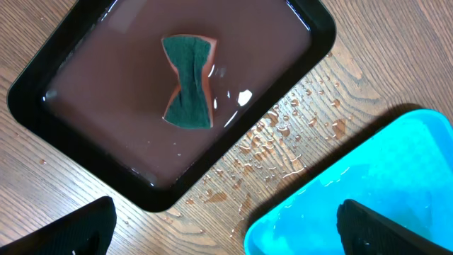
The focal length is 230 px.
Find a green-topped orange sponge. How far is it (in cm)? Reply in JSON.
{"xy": [188, 81], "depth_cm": 22.3}
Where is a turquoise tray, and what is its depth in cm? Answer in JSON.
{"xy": [368, 185], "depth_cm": 30.7}
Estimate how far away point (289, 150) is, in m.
0.286
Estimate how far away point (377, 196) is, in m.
0.314
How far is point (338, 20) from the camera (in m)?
0.246
